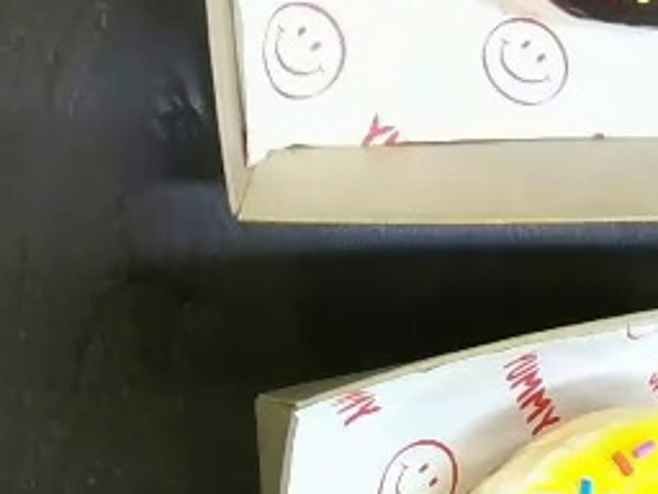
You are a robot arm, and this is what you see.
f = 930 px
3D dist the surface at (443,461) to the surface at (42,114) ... 9.9 cm.
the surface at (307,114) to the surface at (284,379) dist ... 5.6 cm.
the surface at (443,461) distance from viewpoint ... 15.0 cm.
